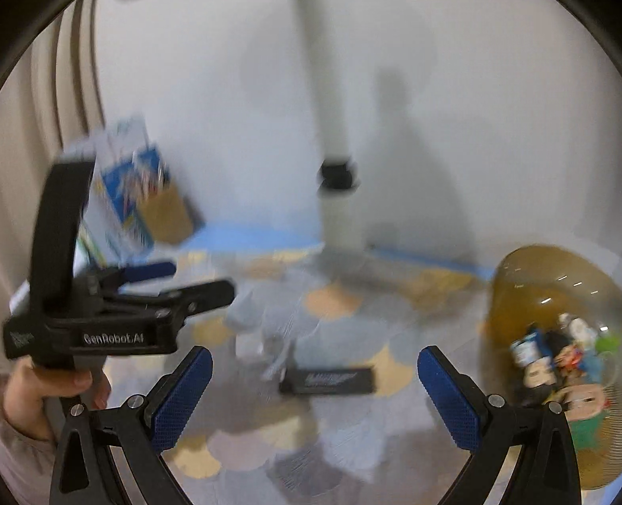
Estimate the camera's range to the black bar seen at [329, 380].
18.7 cm
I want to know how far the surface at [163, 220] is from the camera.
40.2 cm
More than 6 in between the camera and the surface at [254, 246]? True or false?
True
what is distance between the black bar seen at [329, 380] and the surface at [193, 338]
16.1 cm
